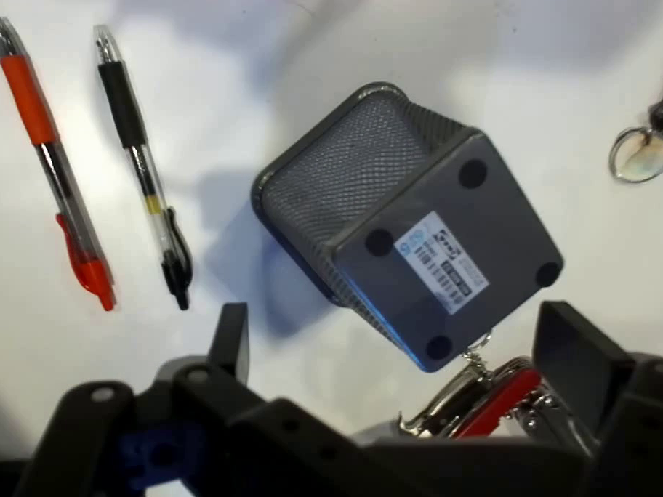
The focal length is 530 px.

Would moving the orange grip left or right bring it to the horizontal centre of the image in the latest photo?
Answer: right
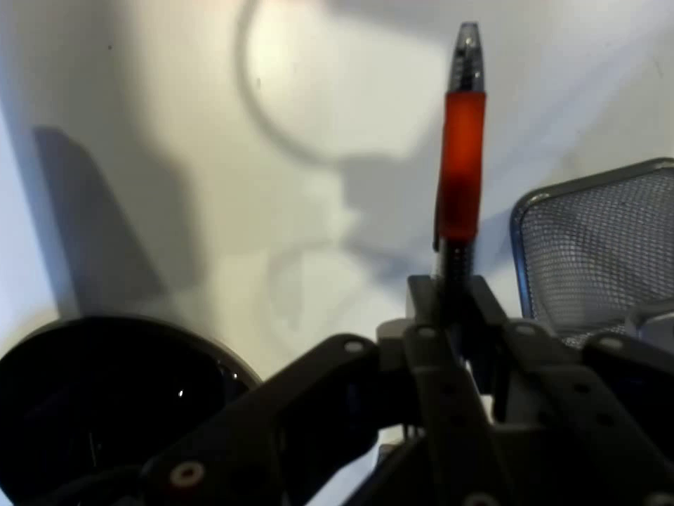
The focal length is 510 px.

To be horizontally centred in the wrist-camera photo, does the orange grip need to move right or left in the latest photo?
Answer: left
